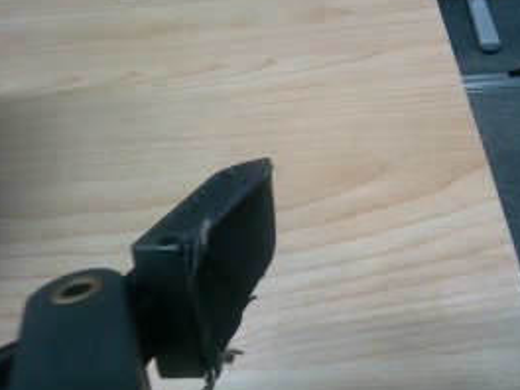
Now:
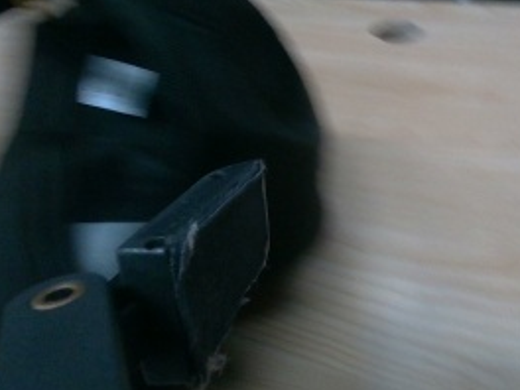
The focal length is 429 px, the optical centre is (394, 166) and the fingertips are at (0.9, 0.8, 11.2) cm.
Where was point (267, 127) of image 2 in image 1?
out of view
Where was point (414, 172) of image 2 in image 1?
[134, 113]
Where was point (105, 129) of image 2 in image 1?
out of view
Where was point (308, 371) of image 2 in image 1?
out of view
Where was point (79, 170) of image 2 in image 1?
out of view
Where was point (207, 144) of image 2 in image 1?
out of view
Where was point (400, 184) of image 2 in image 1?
[112, 129]
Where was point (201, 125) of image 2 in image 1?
out of view
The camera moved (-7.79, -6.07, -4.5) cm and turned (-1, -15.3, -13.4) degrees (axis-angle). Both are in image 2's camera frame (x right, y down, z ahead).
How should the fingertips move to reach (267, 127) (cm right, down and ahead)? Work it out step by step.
In image 1: out of view, so can't triangulate
Estimated depth: about 17.5 cm
Right of the camera = (x - centre x) * depth / focal length = (267 - 394) * 17.5 / 429 = -5.2 cm
Down from the camera = (y - centre y) * depth / focal length = (127 - 166) * 17.5 / 429 = -1.6 cm
Offset = (right, down, depth) - fingertips = (-5.2, -1.6, 17.5) - (0.9, 0.8, 11.2) = (-6.1, -2.4, 6.3) cm
Would the fingertips close on that exact spot? no
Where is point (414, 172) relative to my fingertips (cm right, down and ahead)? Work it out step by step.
In image 1: (134, 113)
Lens distortion: small
With the camera's turn undone = (134, 113) rotated by (1, 15.3, 13.4) degrees = (288, 71)
Parallax in x = 288 - 414 = -126 px
Pixels from centre = 288 - 394 = -106 px
Depth = (focal length * move right - pixels from centre * move ahead) / parallax = (429 * (-7.79) - (-106) * (-4.5)) / (-126) = (-3341.91 - 477) / (-126) = -3818.91 / (-126) = 30.3 cm
Right of the camera = (x - centre x) * depth / focal length = (414 - 394) * 30.3 / 429 = 1.4 cm
Down from the camera = (y - centre y) * depth / focal length = (172 - 166) * 30.3 / 429 = 0.4 cm
Offset = (right, down, depth) - fingertips = (1.4, 0.4, 30.3) - (0.9, 0.8, 11.2) = (0.5, -0.4, 19.1) cm
Would the fingertips close on that exact spot? no
